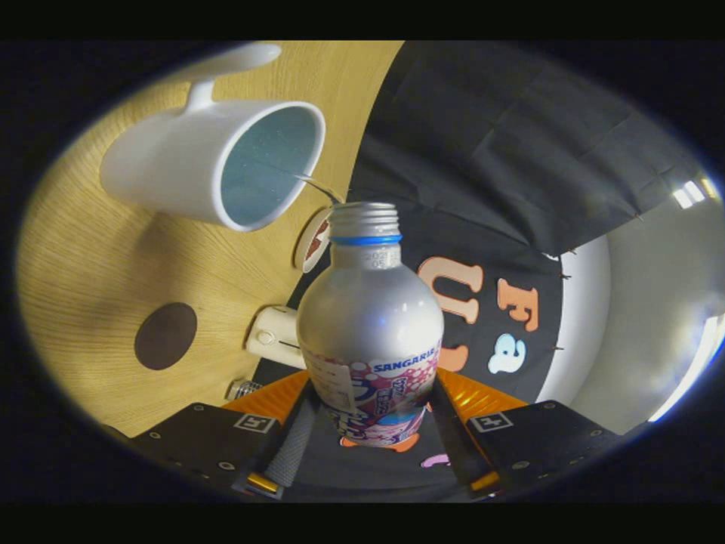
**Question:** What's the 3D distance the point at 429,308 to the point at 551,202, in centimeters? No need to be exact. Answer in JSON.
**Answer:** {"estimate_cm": 108}

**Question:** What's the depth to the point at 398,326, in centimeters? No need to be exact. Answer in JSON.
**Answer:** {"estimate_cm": 9}

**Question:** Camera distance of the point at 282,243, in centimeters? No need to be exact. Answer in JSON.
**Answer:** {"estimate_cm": 45}

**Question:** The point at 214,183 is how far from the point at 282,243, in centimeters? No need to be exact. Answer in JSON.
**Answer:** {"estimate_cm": 39}

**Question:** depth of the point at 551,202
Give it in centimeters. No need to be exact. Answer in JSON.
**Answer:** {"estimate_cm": 77}

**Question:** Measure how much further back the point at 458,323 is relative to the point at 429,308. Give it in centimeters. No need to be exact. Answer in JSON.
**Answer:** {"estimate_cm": 84}

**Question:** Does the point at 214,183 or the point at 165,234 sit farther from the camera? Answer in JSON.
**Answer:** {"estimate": "point at 165,234"}

